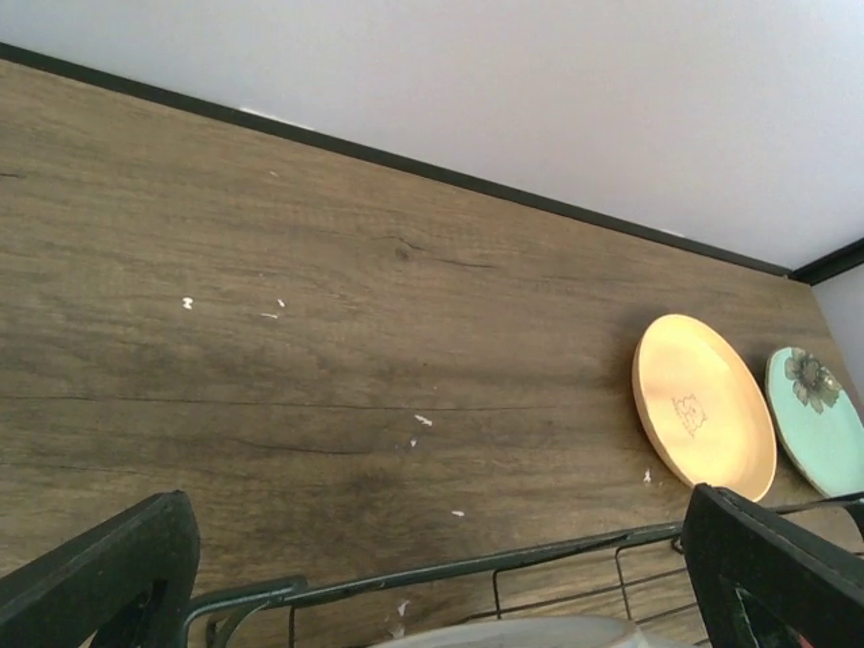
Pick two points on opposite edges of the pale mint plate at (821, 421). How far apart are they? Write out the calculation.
True span ≈ 18.3 cm
Edge pixels: (795, 347), (840, 494)
Span in pixels = √((840 − 795)² + (494 − 347)²) = 154 px
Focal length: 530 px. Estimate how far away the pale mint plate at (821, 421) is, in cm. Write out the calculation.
Depth = focal length × true span / span in pixels = 530 × 18.3 / 154 = 63.0 cm
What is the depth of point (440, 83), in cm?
45.8
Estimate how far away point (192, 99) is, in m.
0.427
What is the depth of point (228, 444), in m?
0.321
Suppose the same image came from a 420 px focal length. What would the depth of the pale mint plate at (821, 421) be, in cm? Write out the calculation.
Depth = focal length × true span / span in pixels = 420 × 18.3 / 154 = 49.9 cm
